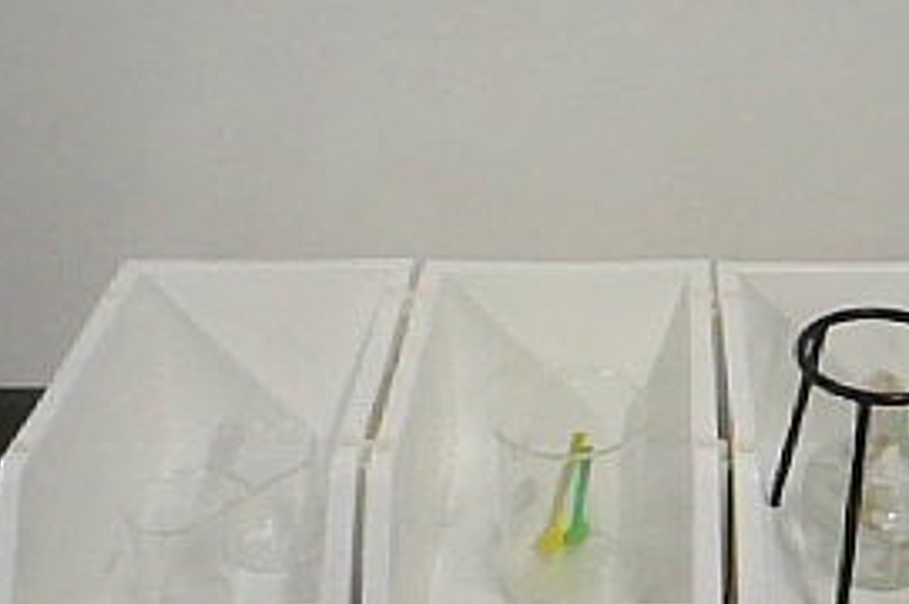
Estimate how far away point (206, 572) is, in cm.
81.9
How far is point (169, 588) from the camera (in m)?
0.812
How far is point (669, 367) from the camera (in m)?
0.901
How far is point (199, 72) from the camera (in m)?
0.900
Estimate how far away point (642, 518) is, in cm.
84.6
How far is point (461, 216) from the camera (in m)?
0.943
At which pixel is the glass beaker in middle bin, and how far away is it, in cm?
(565, 515), 82.5 cm
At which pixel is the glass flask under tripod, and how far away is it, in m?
(877, 525), 0.813 m
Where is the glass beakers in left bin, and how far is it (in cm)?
(239, 515), 84.5 cm
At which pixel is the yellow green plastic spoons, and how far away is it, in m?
(571, 525), 0.821 m
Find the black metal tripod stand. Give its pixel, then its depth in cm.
(813, 340), 88.6 cm
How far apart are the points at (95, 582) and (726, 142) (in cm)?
39.8
